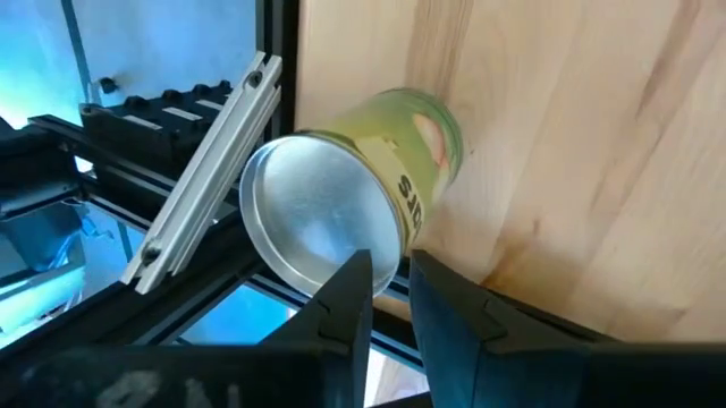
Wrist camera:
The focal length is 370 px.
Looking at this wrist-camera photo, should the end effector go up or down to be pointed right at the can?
up
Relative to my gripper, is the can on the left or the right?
left
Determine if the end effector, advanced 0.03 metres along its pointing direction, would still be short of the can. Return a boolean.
false
